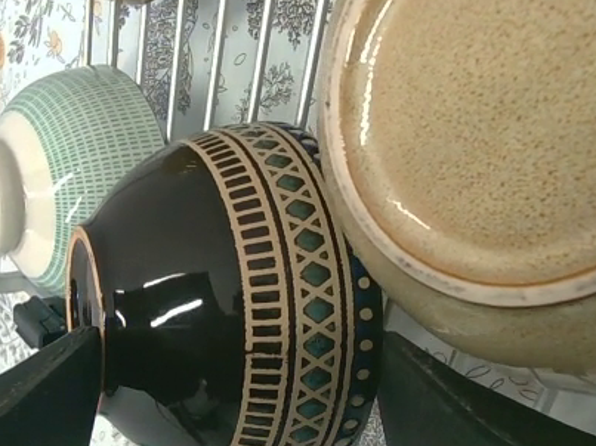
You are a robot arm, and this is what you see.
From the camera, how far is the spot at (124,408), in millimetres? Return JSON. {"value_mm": 142}
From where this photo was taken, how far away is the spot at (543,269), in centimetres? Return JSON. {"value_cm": 7.8}
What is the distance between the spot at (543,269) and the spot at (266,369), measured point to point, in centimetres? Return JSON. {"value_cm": 7.0}
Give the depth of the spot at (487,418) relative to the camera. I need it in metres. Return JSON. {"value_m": 0.089}
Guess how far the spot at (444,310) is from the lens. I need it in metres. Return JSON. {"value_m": 0.089}
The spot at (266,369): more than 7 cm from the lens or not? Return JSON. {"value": true}
